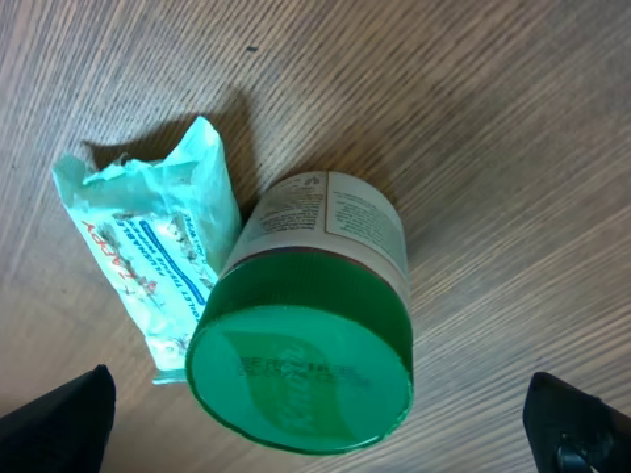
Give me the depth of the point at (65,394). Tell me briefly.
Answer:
Estimated at 79 mm.
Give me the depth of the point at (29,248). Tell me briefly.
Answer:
Estimated at 223 mm.
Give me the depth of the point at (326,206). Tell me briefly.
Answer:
Estimated at 145 mm.
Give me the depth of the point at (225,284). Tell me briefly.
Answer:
Estimated at 125 mm.
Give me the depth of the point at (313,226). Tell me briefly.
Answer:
Estimated at 135 mm.
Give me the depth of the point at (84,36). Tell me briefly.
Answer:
Estimated at 160 mm.
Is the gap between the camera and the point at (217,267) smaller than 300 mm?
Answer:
yep
